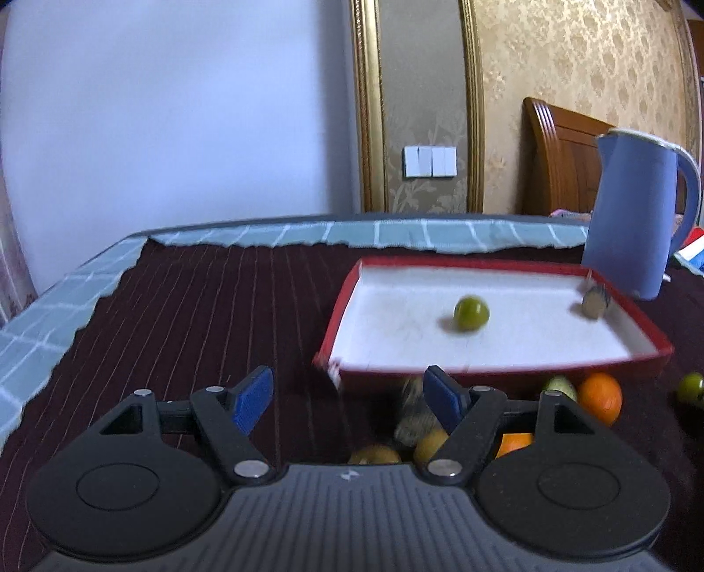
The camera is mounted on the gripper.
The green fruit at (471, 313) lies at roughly 288mm from the camera.
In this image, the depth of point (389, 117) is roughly 821mm.
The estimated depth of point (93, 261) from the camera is 582mm.
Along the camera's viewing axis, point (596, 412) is 173mm out.
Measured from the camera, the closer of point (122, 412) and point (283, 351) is point (122, 412).
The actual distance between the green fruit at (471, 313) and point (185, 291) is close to 359mm.
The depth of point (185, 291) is 414mm.
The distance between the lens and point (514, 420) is 83mm.
